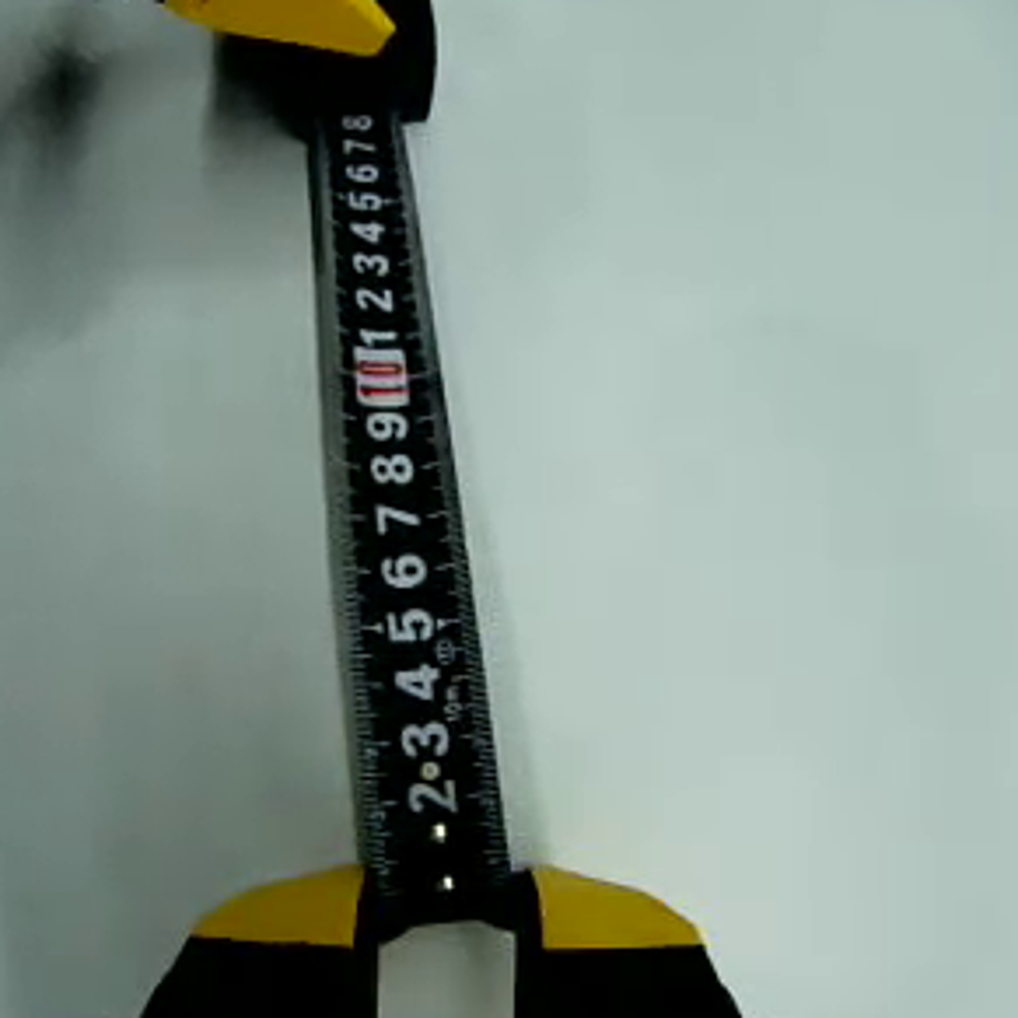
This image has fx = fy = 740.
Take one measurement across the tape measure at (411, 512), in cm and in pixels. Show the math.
Physical size ≈ 2.2 cm
Edges: (333, 522), (461, 507)
Size in pixels = √((461 − 333)² + (522 − 507)²) = 129 px
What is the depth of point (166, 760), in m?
0.134
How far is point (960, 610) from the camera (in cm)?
13.3
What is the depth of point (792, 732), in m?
0.128
